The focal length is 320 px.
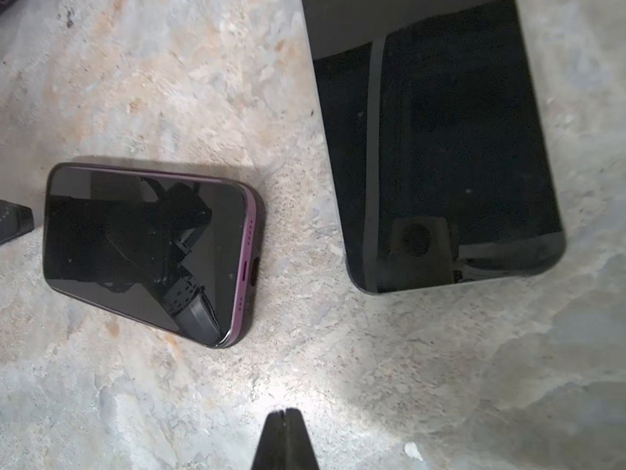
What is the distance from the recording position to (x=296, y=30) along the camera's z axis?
149 mm

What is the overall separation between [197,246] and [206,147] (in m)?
0.050

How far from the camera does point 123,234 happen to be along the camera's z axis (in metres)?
0.162

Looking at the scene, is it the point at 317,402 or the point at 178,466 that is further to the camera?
the point at 178,466

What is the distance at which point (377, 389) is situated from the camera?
131 mm

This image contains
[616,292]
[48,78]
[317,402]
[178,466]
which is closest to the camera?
[616,292]

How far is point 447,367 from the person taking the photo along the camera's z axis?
12.5cm

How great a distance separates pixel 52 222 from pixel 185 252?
0.105m

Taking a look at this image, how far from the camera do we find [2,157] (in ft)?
0.706

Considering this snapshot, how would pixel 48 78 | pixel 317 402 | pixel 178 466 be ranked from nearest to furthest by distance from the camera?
pixel 317 402 < pixel 178 466 < pixel 48 78

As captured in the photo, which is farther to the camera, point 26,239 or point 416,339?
point 26,239

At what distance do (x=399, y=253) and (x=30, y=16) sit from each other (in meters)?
0.290

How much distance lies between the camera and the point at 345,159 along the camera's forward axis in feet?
0.432

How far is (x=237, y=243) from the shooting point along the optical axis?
0.460 ft

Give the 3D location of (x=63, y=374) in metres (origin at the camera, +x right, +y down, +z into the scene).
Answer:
(-0.165, 0.086, 0.188)

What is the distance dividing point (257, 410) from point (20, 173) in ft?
0.754

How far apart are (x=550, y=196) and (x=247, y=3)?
0.150 m

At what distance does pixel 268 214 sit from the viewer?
14.9cm

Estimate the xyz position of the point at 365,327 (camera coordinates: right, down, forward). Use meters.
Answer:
(0.021, 0.037, 0.134)

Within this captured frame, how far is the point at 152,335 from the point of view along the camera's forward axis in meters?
0.167

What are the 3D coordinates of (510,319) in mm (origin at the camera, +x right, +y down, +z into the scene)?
(69, 28, 120)

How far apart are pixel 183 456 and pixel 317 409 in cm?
8.3
